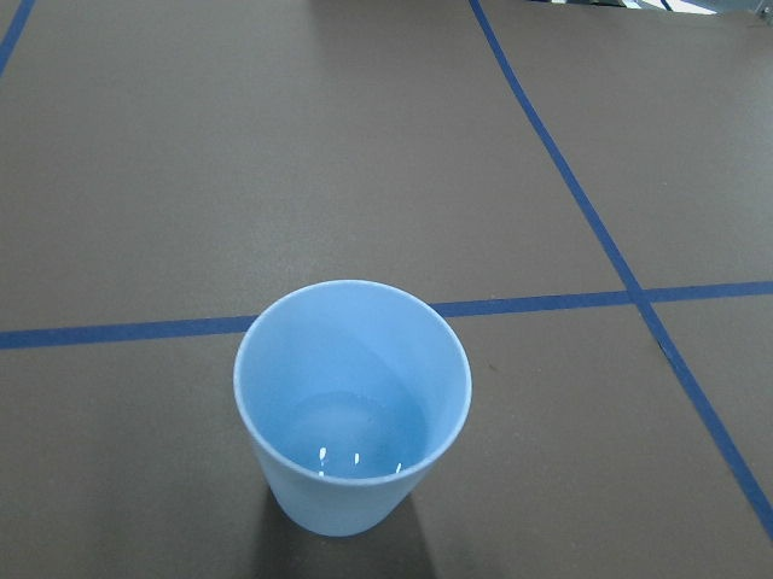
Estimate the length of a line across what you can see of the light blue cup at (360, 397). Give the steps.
Physical size ≈ 7.5 cm
Endpoints: (254, 443), (464, 353)
Apparent size = sqrt((464 - 254)^2 + (443 - 353)^2) = 228 px
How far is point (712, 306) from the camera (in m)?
0.341
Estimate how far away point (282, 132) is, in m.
0.391
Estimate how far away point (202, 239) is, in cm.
31.7
